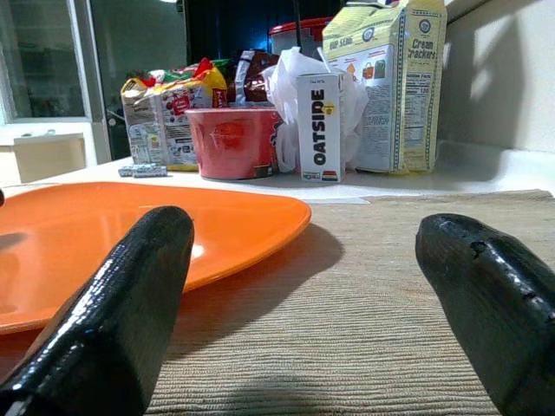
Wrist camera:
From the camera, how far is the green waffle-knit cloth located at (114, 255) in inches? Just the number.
Green waffle-knit cloth not visible.
